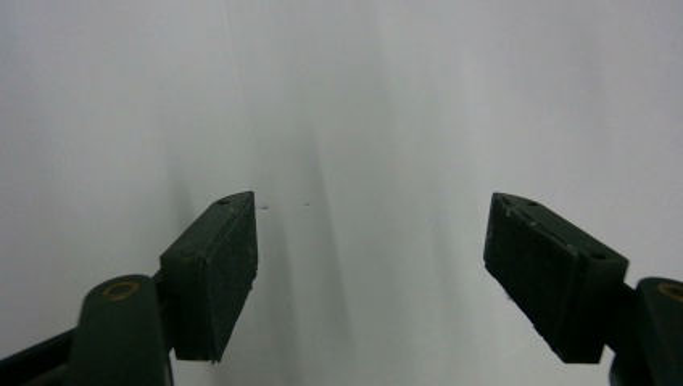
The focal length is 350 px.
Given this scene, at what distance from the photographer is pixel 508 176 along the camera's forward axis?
0.178 meters

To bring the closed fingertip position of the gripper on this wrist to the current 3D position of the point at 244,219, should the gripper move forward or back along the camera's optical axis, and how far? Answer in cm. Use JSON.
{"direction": "back", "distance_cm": 2.7}

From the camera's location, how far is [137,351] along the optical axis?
1.90 inches

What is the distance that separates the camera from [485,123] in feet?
0.570

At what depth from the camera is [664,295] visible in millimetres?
62

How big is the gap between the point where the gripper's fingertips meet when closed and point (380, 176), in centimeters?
4.5

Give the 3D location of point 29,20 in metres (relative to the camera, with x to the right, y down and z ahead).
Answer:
(-0.100, -0.055, 0.112)

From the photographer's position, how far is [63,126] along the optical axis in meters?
0.115

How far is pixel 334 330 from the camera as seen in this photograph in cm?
14.8

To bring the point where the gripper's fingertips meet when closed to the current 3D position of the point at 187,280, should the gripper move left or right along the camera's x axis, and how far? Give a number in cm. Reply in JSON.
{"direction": "left", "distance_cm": 3.7}

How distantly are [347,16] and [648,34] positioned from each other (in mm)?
199

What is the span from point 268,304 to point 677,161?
268 mm

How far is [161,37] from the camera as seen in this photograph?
0.125 meters

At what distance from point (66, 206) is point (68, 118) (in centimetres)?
2.9

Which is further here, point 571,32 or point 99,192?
point 571,32

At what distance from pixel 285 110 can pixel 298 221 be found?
1.77 inches

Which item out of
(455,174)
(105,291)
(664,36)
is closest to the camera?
(105,291)

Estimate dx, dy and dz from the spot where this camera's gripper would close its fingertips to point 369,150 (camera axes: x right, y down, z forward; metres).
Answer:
(0.004, -0.025, 0.040)

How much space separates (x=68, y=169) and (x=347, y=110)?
0.337 ft

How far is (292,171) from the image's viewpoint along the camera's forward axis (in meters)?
0.141

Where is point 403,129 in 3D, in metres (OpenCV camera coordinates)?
(0.028, -0.029, 0.158)

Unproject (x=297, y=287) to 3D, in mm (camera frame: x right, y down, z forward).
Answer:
(-18, 39, 143)

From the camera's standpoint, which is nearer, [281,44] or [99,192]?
[99,192]

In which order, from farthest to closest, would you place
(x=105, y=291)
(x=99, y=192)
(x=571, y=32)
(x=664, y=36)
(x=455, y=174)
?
(x=664, y=36)
(x=571, y=32)
(x=455, y=174)
(x=99, y=192)
(x=105, y=291)

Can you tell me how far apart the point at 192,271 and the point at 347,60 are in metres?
0.115

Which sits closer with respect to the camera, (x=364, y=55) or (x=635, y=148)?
(x=364, y=55)

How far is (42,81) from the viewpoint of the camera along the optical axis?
11.3 cm
